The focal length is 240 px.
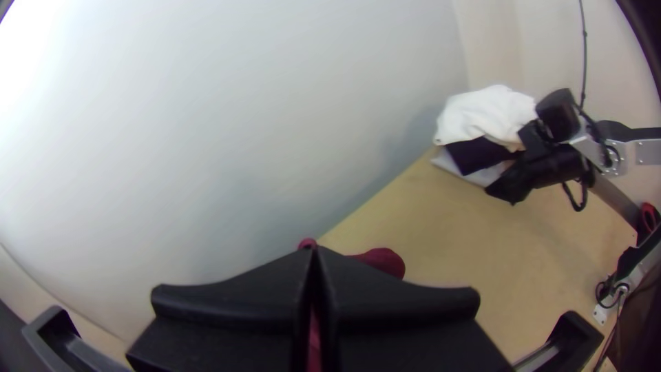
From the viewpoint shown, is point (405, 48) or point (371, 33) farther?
point (405, 48)

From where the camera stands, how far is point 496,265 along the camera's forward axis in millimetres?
363

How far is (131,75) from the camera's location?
1.100 ft

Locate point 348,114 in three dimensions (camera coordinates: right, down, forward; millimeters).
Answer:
(95, -209, 620)

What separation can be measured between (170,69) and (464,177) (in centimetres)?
73.2

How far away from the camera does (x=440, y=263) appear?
1.414 ft

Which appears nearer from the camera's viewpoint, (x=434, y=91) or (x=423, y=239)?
(x=423, y=239)

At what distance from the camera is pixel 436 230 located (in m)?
0.489

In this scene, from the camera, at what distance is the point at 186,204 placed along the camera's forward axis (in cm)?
52.8

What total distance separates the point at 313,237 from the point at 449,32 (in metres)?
0.909

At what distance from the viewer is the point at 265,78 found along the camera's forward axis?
1.575 feet

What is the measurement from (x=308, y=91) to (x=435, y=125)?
54.6 centimetres

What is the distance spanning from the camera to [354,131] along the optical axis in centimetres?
65.6

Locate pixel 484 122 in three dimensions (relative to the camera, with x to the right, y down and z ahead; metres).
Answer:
(0.417, -0.167, 0.454)

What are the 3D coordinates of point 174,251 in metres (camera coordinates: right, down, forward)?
(-0.386, 0.170, 0.564)

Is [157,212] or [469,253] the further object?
[157,212]

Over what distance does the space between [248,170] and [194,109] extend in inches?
7.89

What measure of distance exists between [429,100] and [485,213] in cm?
46.5

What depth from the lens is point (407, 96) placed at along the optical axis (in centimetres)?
68.3

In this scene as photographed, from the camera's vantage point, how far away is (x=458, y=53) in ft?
2.286

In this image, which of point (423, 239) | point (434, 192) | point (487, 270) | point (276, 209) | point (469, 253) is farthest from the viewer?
point (276, 209)

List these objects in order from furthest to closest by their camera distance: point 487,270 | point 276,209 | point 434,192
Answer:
point 276,209 → point 434,192 → point 487,270

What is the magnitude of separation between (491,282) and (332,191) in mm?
507
